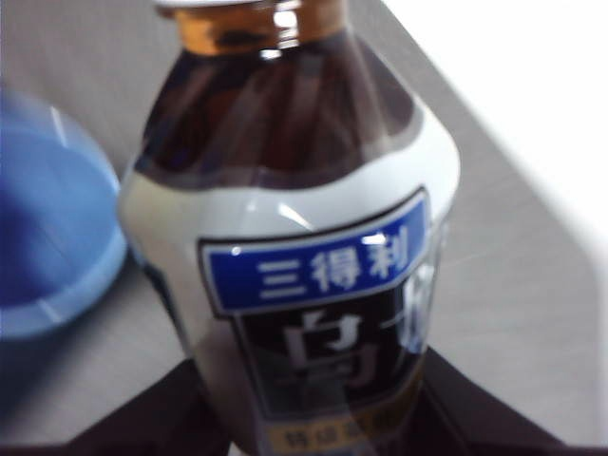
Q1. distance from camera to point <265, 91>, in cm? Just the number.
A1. 10.0

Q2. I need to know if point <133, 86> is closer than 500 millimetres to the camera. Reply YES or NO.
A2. YES

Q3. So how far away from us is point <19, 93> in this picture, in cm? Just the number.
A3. 27.2

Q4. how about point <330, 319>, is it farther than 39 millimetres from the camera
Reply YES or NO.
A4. YES

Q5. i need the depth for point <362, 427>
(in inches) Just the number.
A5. 2.7

